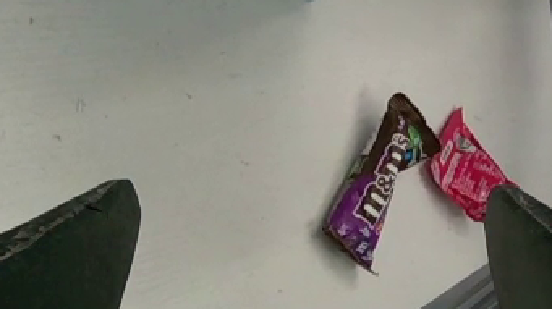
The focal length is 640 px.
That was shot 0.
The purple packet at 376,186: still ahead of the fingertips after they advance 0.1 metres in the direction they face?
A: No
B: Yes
B

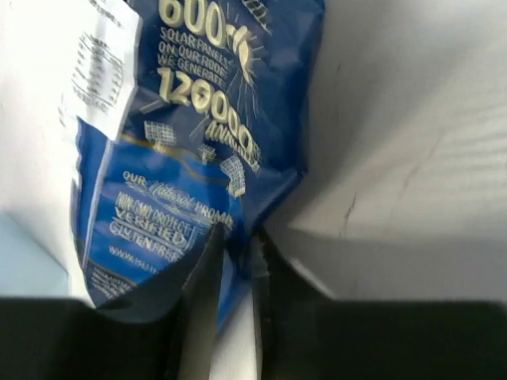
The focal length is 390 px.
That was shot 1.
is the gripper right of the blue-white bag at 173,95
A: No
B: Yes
B

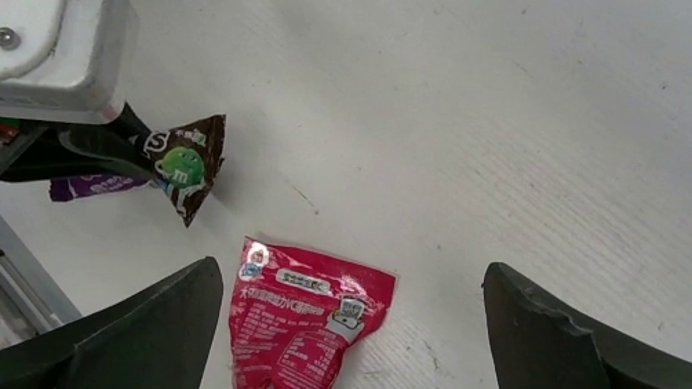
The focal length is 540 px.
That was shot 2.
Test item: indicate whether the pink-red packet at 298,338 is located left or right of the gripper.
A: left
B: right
A

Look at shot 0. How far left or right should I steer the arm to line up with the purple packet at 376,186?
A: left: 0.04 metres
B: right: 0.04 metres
B

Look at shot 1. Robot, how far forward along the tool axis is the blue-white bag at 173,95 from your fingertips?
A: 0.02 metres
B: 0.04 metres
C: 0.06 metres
A

